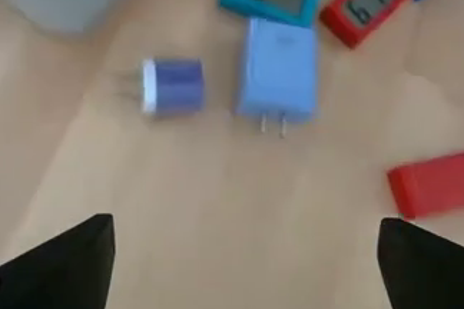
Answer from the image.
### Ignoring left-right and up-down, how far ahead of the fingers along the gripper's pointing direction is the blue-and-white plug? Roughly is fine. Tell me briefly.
About 162 millimeters, forward only.

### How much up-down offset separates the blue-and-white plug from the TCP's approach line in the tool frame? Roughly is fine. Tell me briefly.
Roughly 4 millimeters up.

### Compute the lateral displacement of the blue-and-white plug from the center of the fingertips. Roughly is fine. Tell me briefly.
Probably 26 millimeters left.

